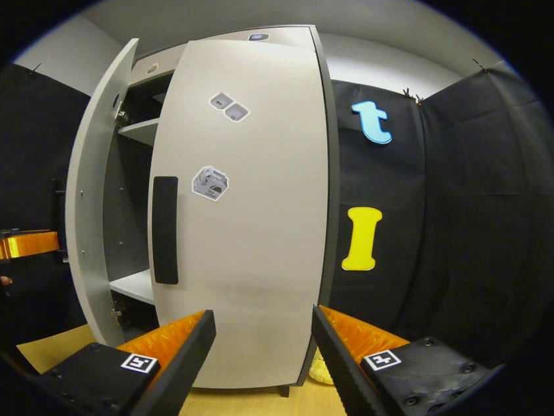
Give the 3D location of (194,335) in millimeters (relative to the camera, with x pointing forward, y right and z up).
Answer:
(97, -47, -87)

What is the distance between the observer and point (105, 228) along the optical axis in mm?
378

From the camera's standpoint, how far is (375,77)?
97.8 cm

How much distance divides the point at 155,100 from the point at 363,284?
3.864 ft

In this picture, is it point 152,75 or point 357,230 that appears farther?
point 357,230

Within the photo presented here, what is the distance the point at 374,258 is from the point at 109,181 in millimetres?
1048

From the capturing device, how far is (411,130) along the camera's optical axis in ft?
2.927

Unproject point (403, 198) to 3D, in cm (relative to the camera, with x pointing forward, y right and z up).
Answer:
(87.8, 60.9, 5.8)

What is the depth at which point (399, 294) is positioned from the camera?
866 millimetres

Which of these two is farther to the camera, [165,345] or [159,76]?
[159,76]

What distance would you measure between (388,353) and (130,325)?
0.673m

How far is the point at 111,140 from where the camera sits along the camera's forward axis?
14.48 inches

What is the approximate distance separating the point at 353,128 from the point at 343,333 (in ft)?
3.342

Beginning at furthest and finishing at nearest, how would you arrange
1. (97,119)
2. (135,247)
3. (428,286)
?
(428,286)
(135,247)
(97,119)

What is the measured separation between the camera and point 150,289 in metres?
0.405

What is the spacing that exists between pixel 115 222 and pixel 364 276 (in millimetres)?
997

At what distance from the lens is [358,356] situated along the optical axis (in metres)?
0.071

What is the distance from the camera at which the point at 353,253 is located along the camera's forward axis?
35.04 inches

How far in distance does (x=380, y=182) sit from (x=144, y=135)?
0.940 m

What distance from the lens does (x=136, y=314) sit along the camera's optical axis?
0.450m

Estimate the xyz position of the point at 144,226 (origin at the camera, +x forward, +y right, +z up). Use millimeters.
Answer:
(529, -387, -60)

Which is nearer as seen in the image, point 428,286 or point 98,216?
point 98,216

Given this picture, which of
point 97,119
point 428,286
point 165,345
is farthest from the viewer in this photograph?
point 428,286
